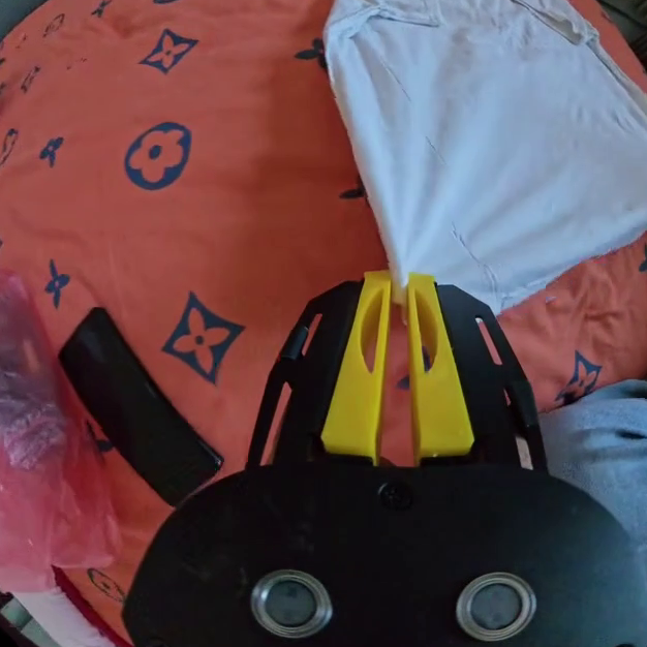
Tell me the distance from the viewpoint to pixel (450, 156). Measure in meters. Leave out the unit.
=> 0.231
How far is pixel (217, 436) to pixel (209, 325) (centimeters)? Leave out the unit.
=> 10.3
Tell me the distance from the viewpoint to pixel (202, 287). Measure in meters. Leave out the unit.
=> 0.249
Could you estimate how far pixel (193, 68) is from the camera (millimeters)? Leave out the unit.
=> 237
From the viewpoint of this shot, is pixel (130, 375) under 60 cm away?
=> Yes
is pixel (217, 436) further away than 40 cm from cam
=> No
